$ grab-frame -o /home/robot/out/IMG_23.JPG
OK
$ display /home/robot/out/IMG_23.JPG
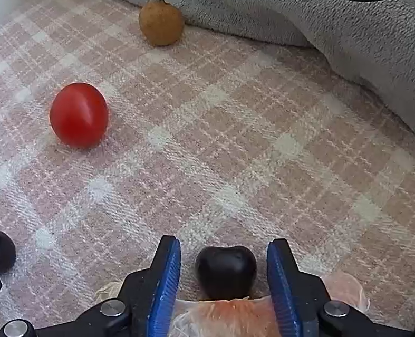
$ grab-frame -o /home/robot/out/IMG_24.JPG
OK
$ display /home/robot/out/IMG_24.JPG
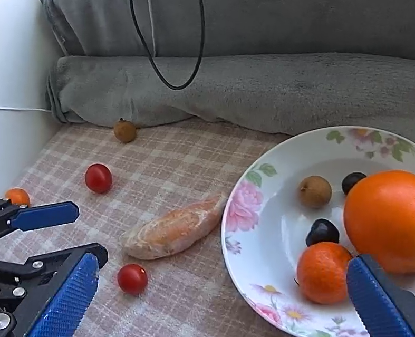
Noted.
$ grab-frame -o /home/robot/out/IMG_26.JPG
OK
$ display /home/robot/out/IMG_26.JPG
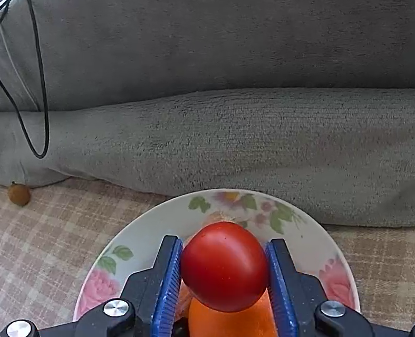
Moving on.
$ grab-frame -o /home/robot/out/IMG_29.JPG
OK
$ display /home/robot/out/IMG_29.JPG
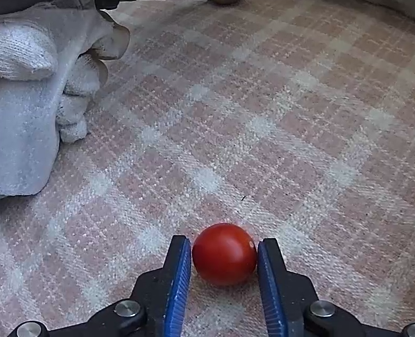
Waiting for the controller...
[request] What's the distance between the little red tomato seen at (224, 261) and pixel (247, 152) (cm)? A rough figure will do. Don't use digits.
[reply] Six centimetres.
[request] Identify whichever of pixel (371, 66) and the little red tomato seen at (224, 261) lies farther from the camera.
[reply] Pixel (371, 66).
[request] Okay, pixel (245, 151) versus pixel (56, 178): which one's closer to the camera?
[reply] Pixel (245, 151).
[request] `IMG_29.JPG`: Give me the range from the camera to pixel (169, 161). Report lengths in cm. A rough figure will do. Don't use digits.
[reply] Seventeen centimetres.
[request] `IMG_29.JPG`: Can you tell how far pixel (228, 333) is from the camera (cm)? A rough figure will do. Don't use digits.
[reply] Twelve centimetres.
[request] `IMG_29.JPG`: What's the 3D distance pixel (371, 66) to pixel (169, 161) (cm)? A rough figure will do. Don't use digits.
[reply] Thirteen centimetres.
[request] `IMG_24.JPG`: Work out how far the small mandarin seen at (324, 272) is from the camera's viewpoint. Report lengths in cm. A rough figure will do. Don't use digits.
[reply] Eighteen centimetres.
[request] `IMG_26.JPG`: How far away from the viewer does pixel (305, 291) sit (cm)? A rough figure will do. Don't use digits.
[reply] Nine centimetres.
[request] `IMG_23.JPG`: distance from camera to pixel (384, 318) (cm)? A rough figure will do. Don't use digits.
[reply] Eleven centimetres.
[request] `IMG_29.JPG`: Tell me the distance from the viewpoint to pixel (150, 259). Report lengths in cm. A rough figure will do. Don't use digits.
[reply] Fourteen centimetres.
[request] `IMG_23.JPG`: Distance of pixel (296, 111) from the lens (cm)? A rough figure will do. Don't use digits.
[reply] Sixteen centimetres.
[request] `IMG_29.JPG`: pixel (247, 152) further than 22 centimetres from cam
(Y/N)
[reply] N.
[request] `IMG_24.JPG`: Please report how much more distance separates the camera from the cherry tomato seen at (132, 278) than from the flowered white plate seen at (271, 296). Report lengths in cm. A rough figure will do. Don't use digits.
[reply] Five centimetres.
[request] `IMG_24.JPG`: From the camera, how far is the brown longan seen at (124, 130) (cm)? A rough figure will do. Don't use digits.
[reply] Thirty-nine centimetres.
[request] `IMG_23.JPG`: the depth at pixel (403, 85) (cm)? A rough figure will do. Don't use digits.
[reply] Thirteen centimetres.
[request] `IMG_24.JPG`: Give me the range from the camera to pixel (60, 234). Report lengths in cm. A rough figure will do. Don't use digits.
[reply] Thirty-three centimetres.
